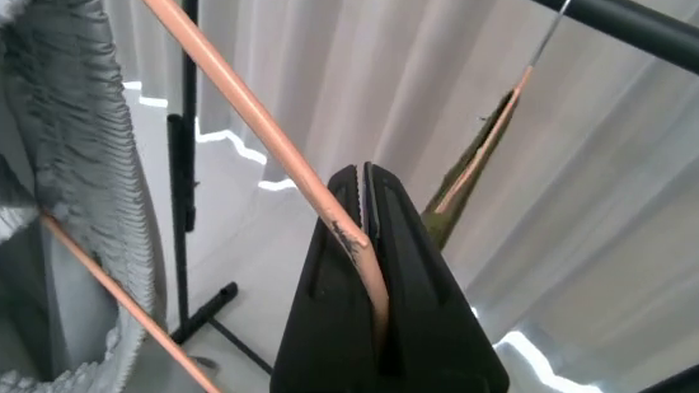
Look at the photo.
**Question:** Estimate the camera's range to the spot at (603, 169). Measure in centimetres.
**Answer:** It's 99.3cm away.

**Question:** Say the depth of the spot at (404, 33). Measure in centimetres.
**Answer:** That's 109.4cm.

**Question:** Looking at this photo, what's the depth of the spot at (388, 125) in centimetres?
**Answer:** Estimated at 128.0cm.

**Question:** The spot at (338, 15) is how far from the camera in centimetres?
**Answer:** The depth is 118.1cm.

